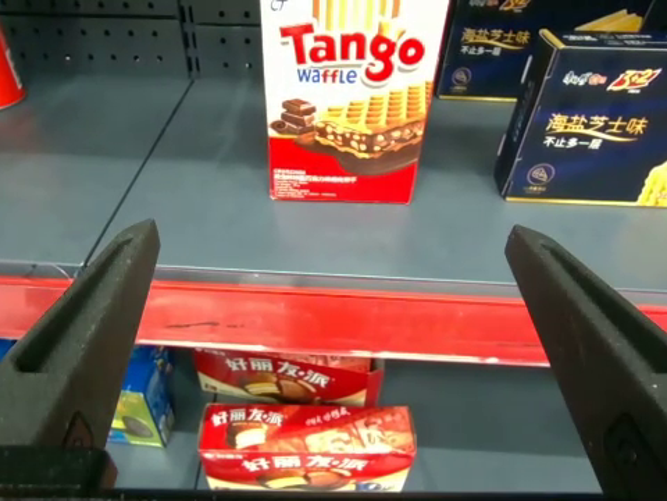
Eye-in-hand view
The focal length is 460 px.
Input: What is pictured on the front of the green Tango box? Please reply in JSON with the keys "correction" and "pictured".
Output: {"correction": "The Tango box is red and white, not green.", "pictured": "waffle and chocolate pieces"}
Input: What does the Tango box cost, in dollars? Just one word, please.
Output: Unknown
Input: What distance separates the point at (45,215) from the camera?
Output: 11.8 in
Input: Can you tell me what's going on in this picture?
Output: A two-fingered dark gripper is facing grey store shelves stocked with boxed snacks. The upper shelf holds a Tango Waffle box and dark blue boxes with Chinese writing, while red boxes and a blue package sit on the shelf below. A bright red strip runs along the front edge of the upper shelf.
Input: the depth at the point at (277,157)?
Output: 11.8 in
